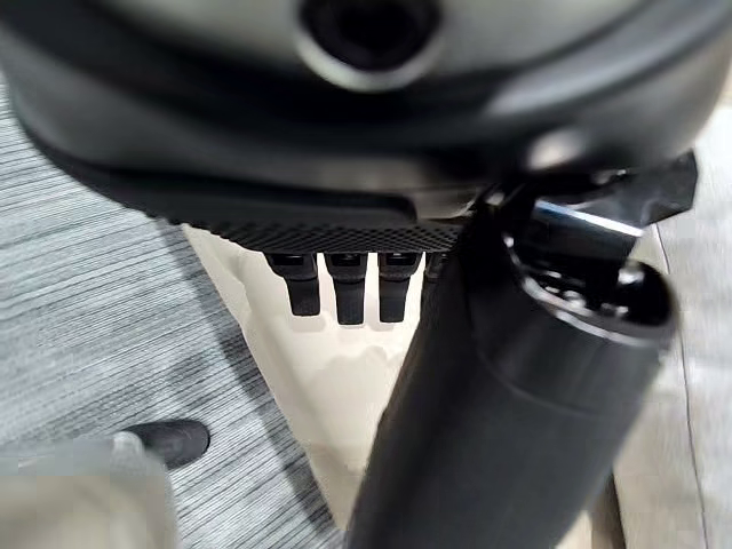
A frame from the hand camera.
> i need the depth for pixel (161, 403)
Roughly is fine. Write numbers in words.
Five hundred thirty-two millimetres
> How far off is pixel (255, 408) from whoever took this picture? Roughly is fine. Write numbers in words.
Five hundred seventy-six millimetres
> What distance is there between pixel (423, 348) and pixel (402, 530)? Roughly is fine. Write numbers in words.
Forty-one millimetres
> ok so pixel (423, 348) and pixel (189, 317), which one is further away from the camera in this shot
Pixel (189, 317)
> How far from the camera would you say pixel (444, 474) is? Roughly is fine. Write numbers in words.
Sixty-six millimetres
> How far is pixel (367, 504) from where the picture was taken? Roughly is fine. Write numbers in words.
Eighty-five millimetres
> what is distance of pixel (402, 530) to the camera
Roughly is fine. Write numbers in words.
Seventy-six millimetres
